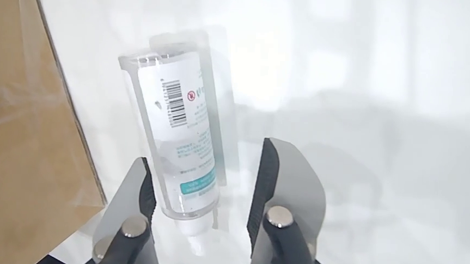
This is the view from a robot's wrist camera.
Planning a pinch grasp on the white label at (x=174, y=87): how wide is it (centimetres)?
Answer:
3.2 cm.
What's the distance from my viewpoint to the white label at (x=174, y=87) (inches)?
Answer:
5.2 in.
